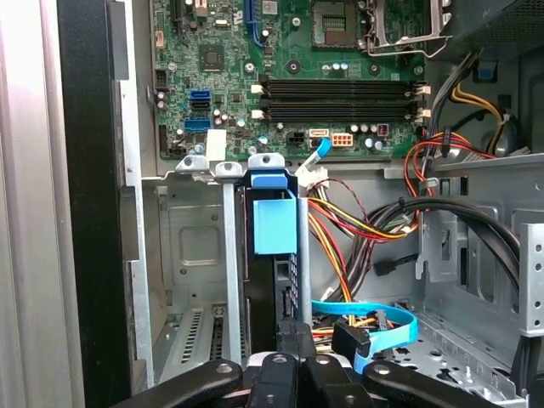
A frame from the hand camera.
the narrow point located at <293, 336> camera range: 13.9 centimeters
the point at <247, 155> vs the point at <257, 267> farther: the point at <247, 155>
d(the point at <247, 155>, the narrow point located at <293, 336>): 18.8 centimeters
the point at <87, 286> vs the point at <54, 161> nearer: the point at <87, 286>
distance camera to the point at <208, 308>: 30.1 centimeters
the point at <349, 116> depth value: 30.0 centimeters
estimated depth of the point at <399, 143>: 31.3 centimeters
